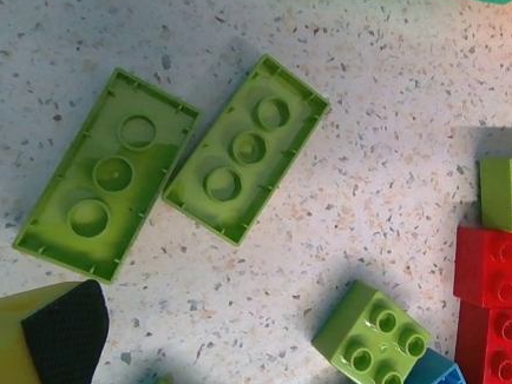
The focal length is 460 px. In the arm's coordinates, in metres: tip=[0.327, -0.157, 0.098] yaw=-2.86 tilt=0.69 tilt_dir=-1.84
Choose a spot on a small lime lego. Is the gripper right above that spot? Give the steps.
Small lime lego: pixel (372, 341)
Spot straight below the gripper: (234, 250)
Offset right in the picture: about 0.049 m
Offset up in the picture: about -0.034 m
Picture right, in the arm's axes = (cos(yaw), sin(yaw)) = (cos(-2.86), sin(-2.86)) = (-0.961, -0.278)
Picture up, in the arm's axes = (-sin(yaw), cos(yaw)) = (0.278, -0.961)
Move = offset right * picture right + offset up * picture up = 0.049 * (-0.961, -0.278) + (-0.034) * (0.278, -0.961) = (-0.057, 0.019) m
Target = tip + move = (0.327, -0.157) + (-0.057, 0.019) = (0.270, -0.138) m
Length of the move = sqrt((-0.057)^2 + 0.019^2) = 0.060 m
Lined up (within 0.02 m)? 0.060 >= 0.02, so no
